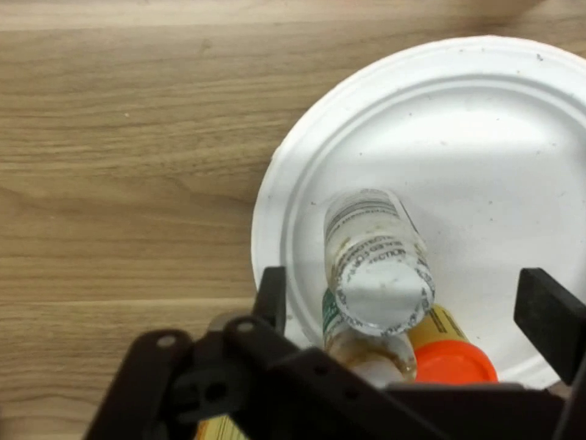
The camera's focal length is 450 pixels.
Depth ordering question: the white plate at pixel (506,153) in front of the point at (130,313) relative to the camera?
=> yes
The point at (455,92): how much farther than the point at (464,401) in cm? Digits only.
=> 12.4
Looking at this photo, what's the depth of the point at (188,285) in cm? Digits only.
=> 27.4
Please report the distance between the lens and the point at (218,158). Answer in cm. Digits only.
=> 24.5
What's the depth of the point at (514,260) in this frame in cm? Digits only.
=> 25.3
